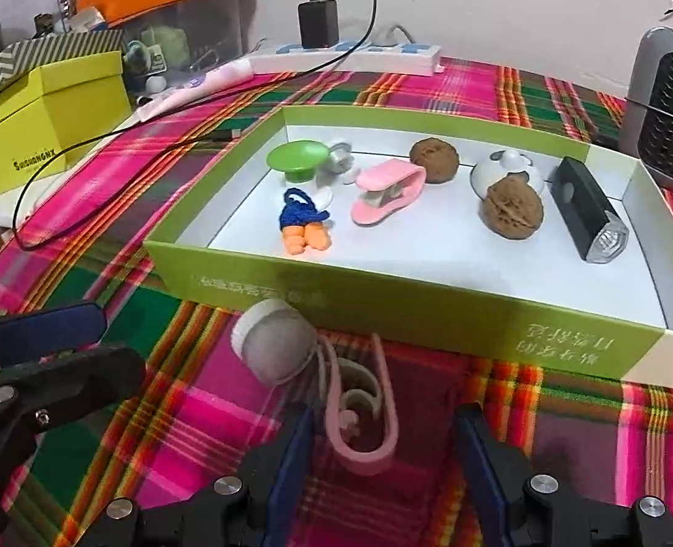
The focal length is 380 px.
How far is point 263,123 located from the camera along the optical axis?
0.22m

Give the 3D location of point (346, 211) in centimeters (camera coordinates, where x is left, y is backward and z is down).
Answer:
(-0.5, -20.0, -3.3)

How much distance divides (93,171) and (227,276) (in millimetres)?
281

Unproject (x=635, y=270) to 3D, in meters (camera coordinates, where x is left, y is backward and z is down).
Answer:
(-0.156, -0.153, -0.007)

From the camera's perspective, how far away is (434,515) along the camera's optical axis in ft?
0.31

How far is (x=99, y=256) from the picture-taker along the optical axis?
0.21 metres

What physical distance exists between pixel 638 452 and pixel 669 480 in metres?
0.02

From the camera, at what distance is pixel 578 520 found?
0.05 m

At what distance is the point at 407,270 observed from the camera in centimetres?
16.7

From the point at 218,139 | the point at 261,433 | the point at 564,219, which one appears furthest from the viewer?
the point at 218,139

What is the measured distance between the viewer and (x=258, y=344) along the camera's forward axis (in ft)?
0.39

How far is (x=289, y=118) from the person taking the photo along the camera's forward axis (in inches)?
9.45

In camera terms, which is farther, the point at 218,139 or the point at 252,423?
the point at 218,139

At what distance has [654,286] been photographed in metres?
0.14

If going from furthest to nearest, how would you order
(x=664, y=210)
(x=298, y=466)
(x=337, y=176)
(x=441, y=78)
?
(x=441, y=78) > (x=337, y=176) > (x=664, y=210) > (x=298, y=466)

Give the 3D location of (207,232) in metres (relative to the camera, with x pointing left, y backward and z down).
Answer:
(0.067, -0.187, -0.022)

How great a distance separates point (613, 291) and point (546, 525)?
0.14m

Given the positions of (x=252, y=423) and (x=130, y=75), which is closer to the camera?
(x=252, y=423)

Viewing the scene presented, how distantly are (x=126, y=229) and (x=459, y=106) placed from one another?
0.29m

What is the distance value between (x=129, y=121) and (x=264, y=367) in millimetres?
436

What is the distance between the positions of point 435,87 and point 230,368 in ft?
1.12

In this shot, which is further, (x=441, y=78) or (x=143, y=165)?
(x=441, y=78)

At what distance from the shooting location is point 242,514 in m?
0.07
